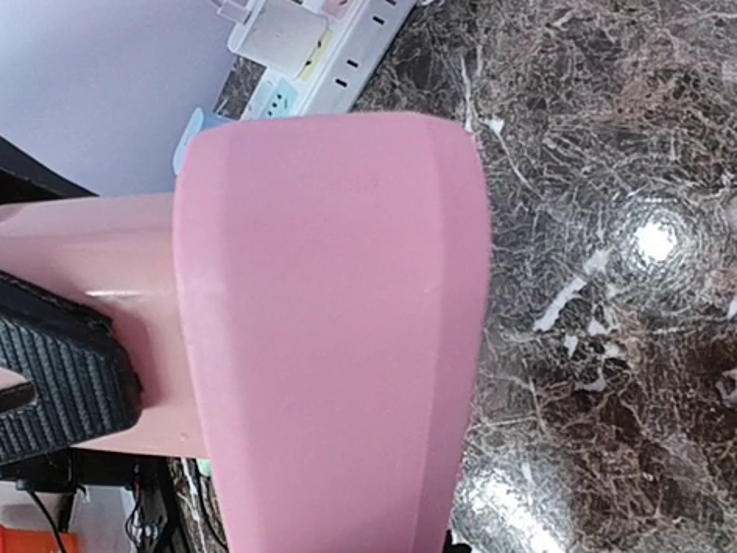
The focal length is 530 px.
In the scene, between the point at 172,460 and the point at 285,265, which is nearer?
the point at 285,265

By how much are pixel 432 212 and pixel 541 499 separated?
15.7 centimetres

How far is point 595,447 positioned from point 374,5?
0.792ft

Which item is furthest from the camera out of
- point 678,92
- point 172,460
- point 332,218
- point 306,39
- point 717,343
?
point 172,460

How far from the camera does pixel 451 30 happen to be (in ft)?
0.83

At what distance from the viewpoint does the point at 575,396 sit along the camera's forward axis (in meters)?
0.17

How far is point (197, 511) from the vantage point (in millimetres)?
365

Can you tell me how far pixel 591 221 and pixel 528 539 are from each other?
0.11 meters

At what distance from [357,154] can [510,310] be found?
0.518ft

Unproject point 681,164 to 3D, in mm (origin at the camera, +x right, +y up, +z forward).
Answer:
(104, 37, 154)

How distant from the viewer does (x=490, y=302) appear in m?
0.21

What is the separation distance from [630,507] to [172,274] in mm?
152

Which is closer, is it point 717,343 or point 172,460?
point 717,343

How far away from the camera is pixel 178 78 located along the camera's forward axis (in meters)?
0.50

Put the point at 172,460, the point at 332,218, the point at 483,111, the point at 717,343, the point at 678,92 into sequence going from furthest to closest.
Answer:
the point at 172,460 > the point at 483,111 > the point at 678,92 > the point at 717,343 > the point at 332,218

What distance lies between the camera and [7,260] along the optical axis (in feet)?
0.21

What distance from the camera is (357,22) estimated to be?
27.1 cm

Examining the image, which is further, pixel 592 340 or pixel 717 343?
pixel 592 340

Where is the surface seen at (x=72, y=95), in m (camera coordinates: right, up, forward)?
(-0.294, 0.185, 0.458)

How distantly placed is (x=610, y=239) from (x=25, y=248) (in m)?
0.17

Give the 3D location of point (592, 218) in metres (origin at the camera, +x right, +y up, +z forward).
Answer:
(0.079, 0.021, 0.177)

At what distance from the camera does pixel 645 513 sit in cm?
14.0

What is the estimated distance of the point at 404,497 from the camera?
0.06 m
